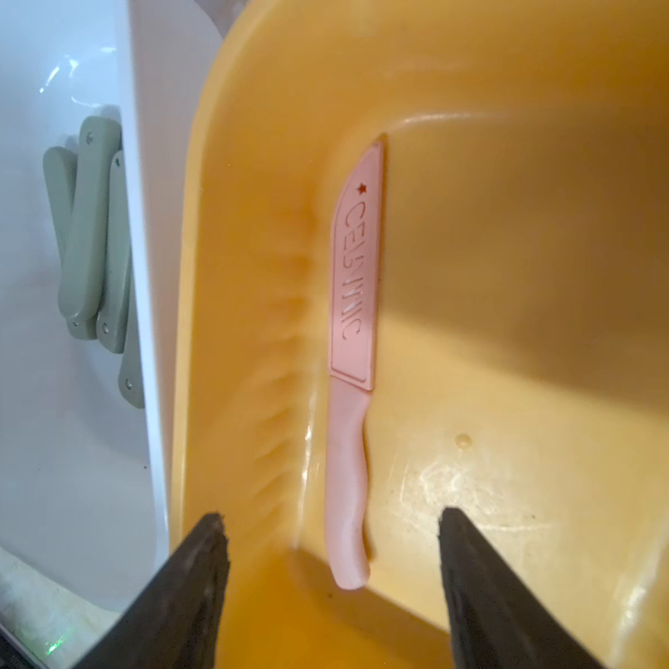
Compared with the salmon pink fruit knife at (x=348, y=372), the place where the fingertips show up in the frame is lower.
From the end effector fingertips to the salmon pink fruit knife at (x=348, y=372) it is 2.9 inches.
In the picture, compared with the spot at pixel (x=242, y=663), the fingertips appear higher.
